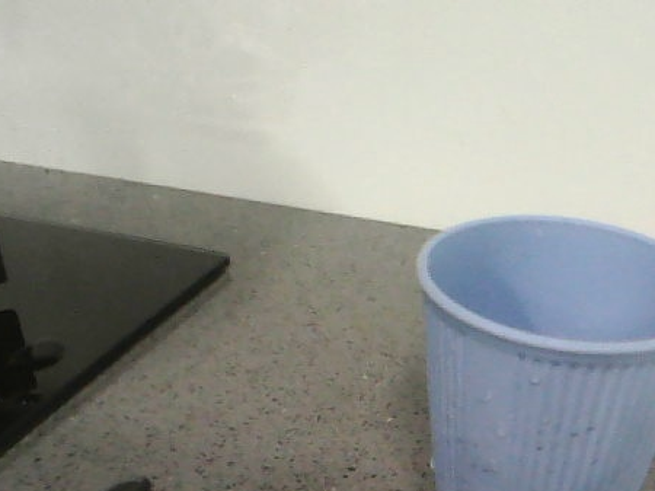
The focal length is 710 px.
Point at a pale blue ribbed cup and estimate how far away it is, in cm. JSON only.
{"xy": [571, 324], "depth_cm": 23.7}
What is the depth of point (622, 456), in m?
0.189
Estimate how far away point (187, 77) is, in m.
0.491
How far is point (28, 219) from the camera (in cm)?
45.4
